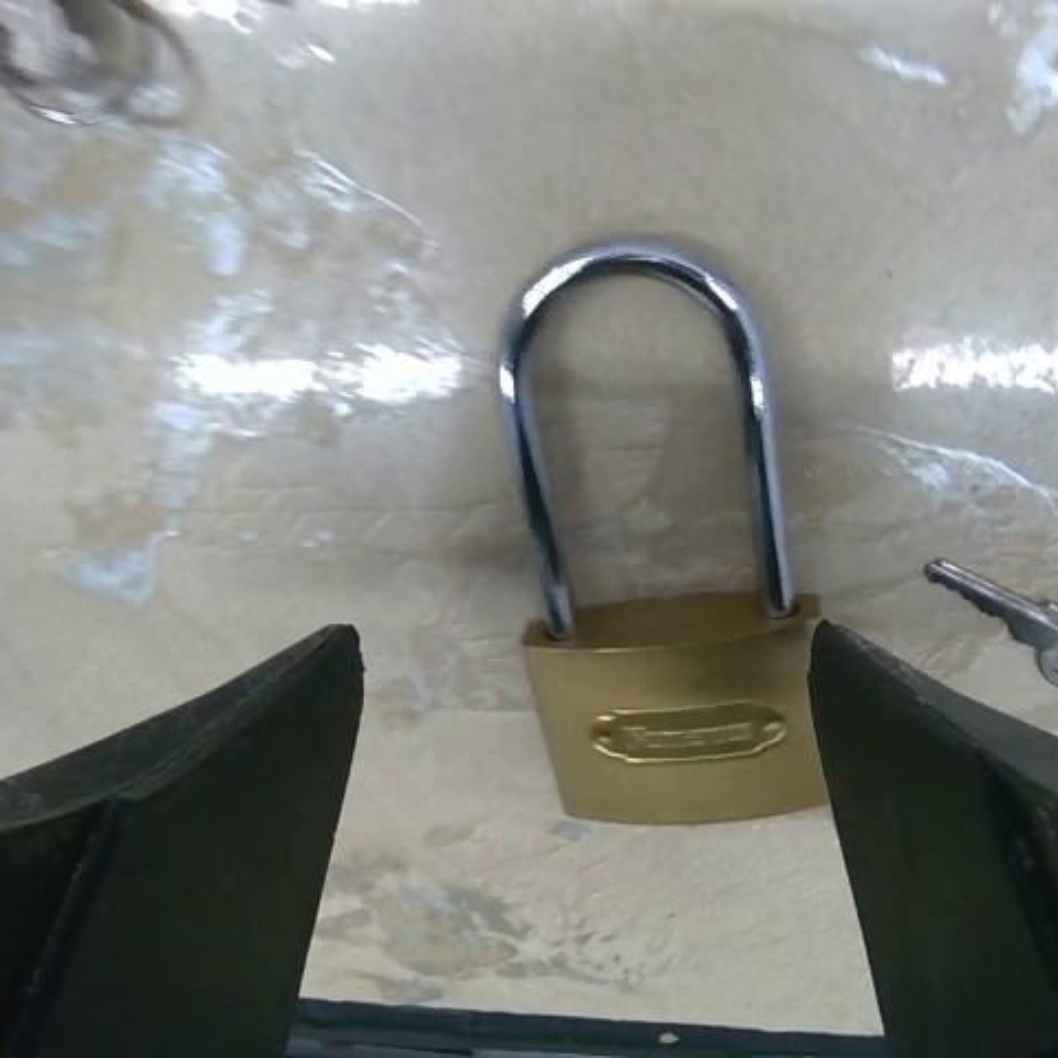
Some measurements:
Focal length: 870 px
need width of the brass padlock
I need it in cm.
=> Something like 4.5 centimetres.
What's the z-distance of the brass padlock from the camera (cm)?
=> The camera is 16.6 centimetres from the brass padlock.
